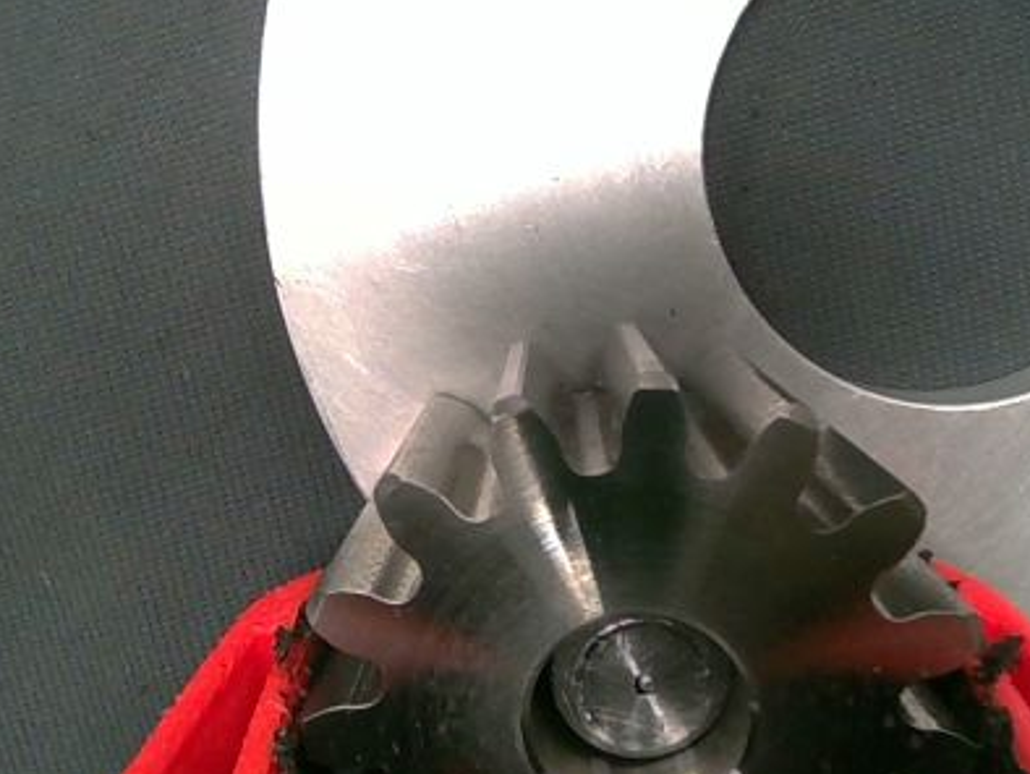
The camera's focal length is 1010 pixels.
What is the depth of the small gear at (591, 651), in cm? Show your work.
Physical size: about 4.4 cm
Opposite edges: (320, 633), (936, 675)
Size in pixels = sqrt((936 - 320)^2 + (675 - 633)^2) = 617 px
Distance = focal length * physical size / size in pixels = 1010 * 4.4 / 617 = 7.2 cm
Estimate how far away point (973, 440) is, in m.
0.103
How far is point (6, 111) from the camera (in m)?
0.105
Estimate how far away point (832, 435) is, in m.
0.081
